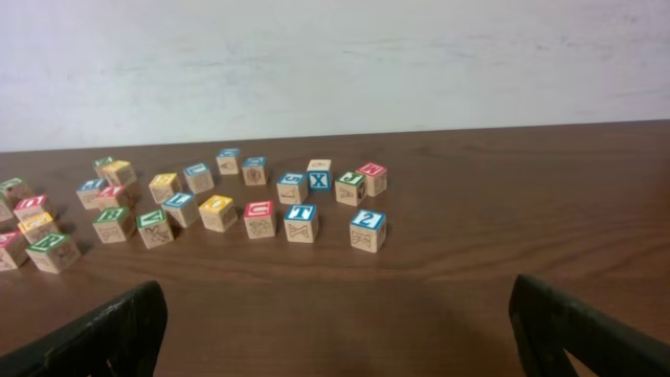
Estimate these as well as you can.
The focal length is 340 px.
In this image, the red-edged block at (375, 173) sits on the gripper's right.
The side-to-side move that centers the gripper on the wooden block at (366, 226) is 34 millimeters to the right.
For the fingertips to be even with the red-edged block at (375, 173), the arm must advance 329 millimeters.
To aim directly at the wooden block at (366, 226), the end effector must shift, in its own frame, down.
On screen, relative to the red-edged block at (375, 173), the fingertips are lower.
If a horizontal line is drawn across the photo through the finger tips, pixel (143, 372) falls below it.
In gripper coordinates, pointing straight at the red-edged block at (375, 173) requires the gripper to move down.
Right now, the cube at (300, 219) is 267 millimeters from the gripper tips.
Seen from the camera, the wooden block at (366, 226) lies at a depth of 341 millimeters.
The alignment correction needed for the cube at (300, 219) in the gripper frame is 34 millimeters to the left and 109 millimeters down.
